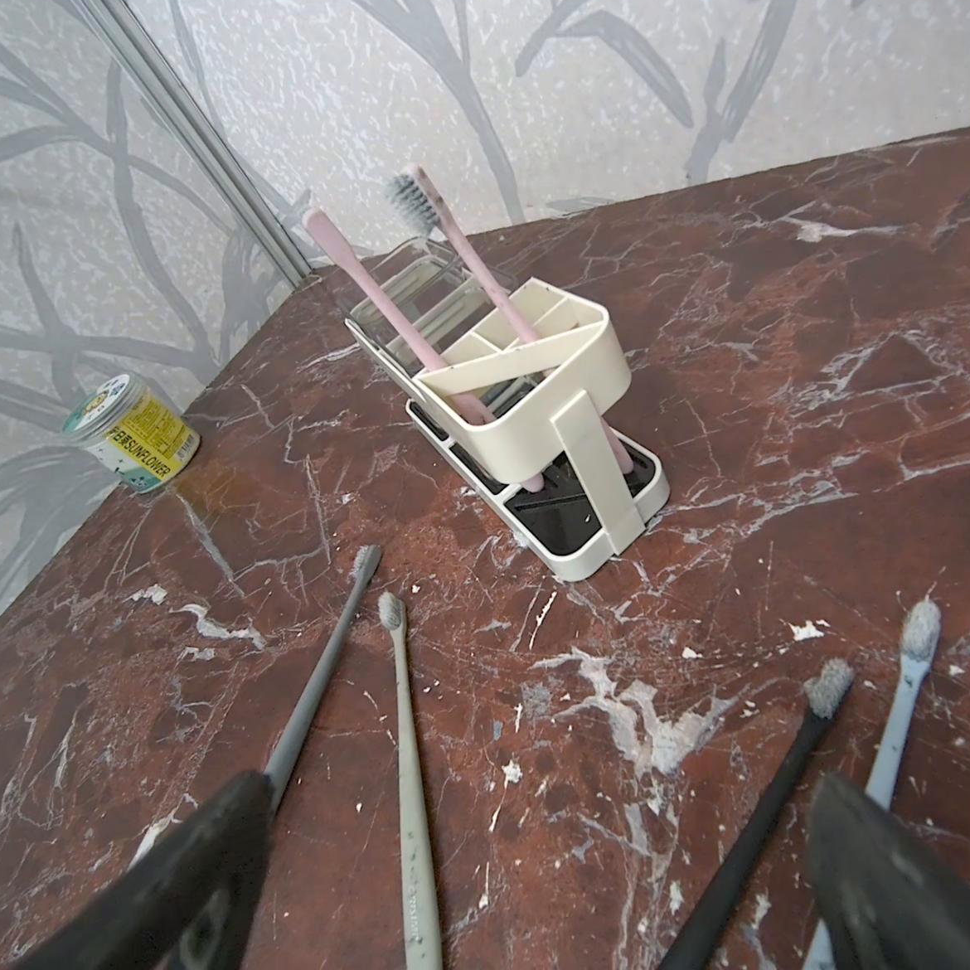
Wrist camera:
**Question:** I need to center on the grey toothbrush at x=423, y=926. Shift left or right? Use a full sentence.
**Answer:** In the photo, the grey toothbrush at x=423, y=926 is found to the left of the gripper.

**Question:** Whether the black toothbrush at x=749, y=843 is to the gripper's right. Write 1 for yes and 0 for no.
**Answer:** 1

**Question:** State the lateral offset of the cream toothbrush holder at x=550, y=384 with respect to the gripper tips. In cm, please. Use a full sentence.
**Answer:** Taken left-right from the claw, the cream toothbrush holder at x=550, y=384 is located 0.5 cm right.

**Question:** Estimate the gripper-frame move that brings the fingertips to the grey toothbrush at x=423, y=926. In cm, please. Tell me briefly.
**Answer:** Shift 4.5 cm left, 16.2 cm down and 6.2 cm forward.

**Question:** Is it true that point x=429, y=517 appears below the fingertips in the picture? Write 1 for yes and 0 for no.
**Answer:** 0.

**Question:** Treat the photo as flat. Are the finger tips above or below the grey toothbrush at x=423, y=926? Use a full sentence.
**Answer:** The finger tips appear above the grey toothbrush at x=423, y=926 in the photo.

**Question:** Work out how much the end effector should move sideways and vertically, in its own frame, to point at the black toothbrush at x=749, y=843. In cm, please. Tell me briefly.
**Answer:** Move 7.7 cm right and 11.3 cm down.

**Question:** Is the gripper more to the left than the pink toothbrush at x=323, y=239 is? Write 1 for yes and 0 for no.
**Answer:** 0

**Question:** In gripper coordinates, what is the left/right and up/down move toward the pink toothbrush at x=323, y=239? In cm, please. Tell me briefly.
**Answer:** You'd move 8.7 cm left and 6.7 cm up.

